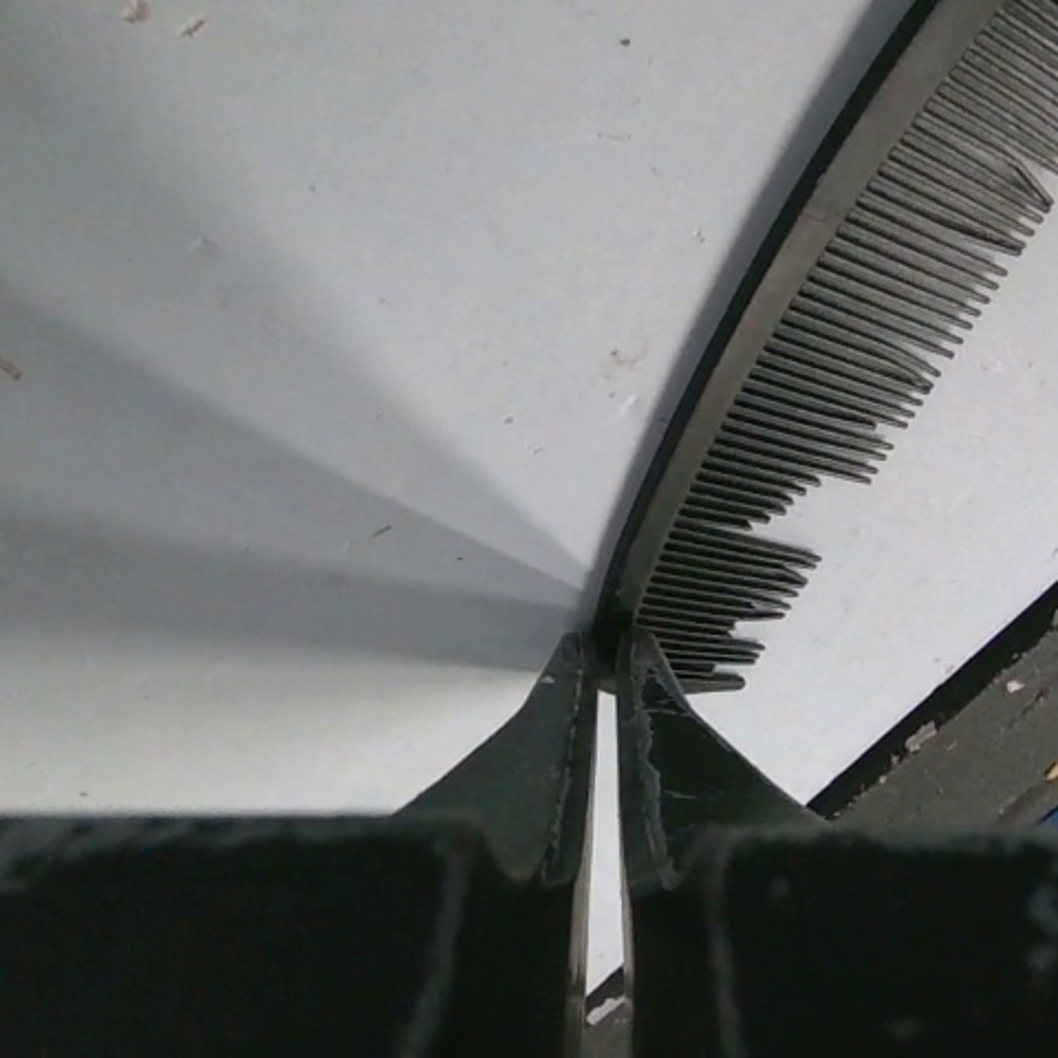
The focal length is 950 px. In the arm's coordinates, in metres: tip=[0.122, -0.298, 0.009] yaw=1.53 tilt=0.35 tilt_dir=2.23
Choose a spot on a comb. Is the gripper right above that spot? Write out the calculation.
Comb: at (986, 98)
Where the gripper would land: (606, 644)
Error right in the image ≈ 0.048 m
Error up in the image ≈ 0.078 m
Image right, in the arm's axes = (cos(yaw), sin(yaw)) = (cos(1.53), sin(1.53)) = (0.041, 0.999)
Image up, in the arm's axes = (-sin(yaw), cos(yaw)) = (-0.999, 0.041)
Move = error right × image right + error up × image up = 0.048 × (0.041, 0.999) + 0.078 × (-0.999, 0.041) = (-0.076, 0.051) m
Goal = tip + move = (0.122, -0.298) + (-0.076, 0.051) = (0.046, -0.247) m
Distance to move = √((-0.076)² + 0.051²) = 0.092 m
Lined up (within 0.02 m)? 0.092 ≥ 0.02, so no
